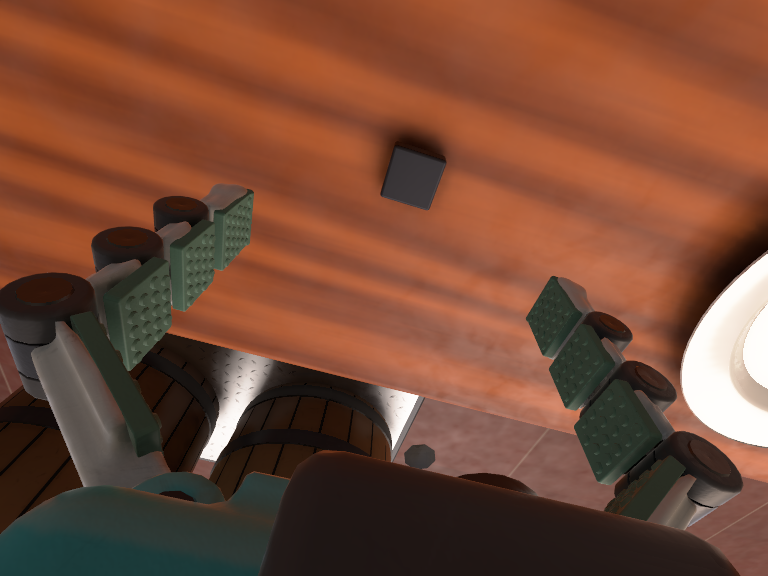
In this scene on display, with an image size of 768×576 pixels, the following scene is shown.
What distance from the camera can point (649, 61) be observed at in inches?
8.15

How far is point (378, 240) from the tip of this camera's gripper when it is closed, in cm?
13.2

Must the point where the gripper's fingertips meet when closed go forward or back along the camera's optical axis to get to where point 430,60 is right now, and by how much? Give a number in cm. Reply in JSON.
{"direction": "forward", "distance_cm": 6.5}

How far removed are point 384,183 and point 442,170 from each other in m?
0.04

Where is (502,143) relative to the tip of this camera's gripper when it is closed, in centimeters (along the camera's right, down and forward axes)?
(6.7, -7.8, 8.6)

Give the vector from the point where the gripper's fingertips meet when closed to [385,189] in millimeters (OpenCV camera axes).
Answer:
(-5, -51, 94)

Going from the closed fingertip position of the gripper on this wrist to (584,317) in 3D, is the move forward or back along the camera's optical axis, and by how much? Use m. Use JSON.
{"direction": "back", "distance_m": 0.020}

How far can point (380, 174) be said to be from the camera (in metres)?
0.25

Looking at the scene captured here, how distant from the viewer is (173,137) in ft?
0.82

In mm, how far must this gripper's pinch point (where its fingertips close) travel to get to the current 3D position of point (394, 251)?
134

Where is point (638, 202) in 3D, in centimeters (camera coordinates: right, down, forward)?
(16.7, -5.6, 24.9)

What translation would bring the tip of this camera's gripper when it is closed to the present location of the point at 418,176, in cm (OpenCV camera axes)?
(1.5, -5.8, 8.7)

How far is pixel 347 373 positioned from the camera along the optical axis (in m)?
0.36

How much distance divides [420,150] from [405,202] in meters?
0.03

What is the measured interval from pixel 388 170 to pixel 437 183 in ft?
0.10

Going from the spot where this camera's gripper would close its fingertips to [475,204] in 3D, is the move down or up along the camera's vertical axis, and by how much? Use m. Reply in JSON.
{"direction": "up", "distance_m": 0.045}

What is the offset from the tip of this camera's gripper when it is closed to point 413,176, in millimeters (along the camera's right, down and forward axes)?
(12, -58, 88)

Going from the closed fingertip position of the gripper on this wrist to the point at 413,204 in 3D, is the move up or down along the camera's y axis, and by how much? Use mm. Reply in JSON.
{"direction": "up", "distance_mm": 43}

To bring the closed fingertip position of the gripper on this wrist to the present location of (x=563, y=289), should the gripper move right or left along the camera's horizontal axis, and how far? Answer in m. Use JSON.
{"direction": "right", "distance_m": 0.060}

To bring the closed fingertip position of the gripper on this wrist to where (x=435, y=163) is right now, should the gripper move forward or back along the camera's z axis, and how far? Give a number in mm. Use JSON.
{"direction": "forward", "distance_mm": 82}
